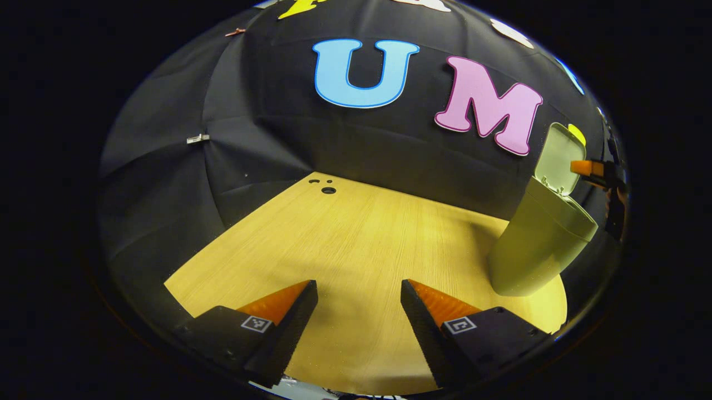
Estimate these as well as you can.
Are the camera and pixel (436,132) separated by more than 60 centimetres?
Nope

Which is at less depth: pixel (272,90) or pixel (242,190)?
Pixel (272,90)

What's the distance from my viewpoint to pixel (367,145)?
~57.3 centimetres

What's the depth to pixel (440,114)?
~42.6 centimetres

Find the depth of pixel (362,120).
~51.3 centimetres

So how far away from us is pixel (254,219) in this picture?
~45.0 centimetres

